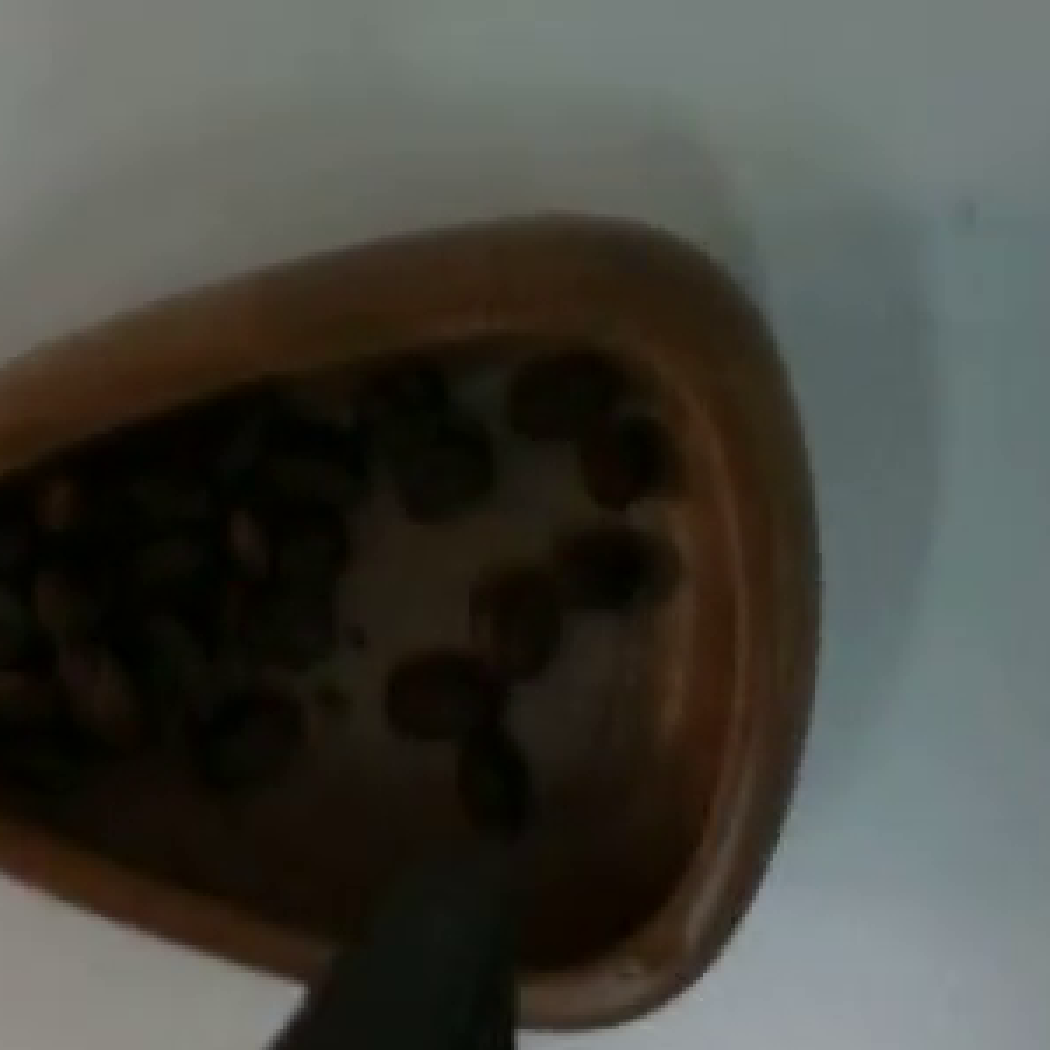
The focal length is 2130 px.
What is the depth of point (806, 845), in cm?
22.3
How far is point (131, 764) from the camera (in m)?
0.21
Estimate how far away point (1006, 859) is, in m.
0.22
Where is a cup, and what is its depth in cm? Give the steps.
Pixel: (330, 603)
Endpoints: (238, 959), (380, 242)
Size in pixels = sqrt((380 - 238)**2 + (959 - 242)**2) = 731 px
Real size ~ 6.8 cm
Distance = focal length * real size / size in pixels = 2130 * 6.8 / 731 = 19.8 cm
